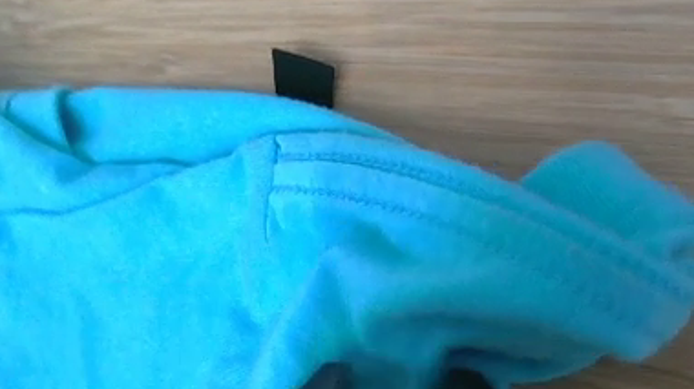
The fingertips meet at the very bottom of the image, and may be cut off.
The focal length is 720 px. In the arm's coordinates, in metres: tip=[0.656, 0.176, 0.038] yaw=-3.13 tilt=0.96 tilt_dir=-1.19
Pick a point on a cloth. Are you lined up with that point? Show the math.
Cloth: at (110, 271)
Where the gripper would land if it went straight down: (394, 383)
Offset right in the picture ≈ -0.082 m
Offset up in the picture ≈ 0.024 m
Picture right, in the arm's axes = (cos(yaw), sin(yaw)) = (cos(-3.13), sin(-3.13)) = (-1.000, -0.012)
Picture up, in the arm's axes = (-sin(yaw), cos(yaw)) = (0.012, -1.000)
Move = offset right × picture right + offset up × picture up = -0.082 × (-1.000, -0.012) + 0.024 × (0.012, -1.000) = (0.082, -0.023) m
New position = tip + move = (0.656, 0.176) + (0.082, -0.023) = (0.738, 0.153) m
Length of the move = √(0.082² + (-0.023)²) = 0.085 m
Lined up (within 0.02 m)? 0.085 ≥ 0.02, so no
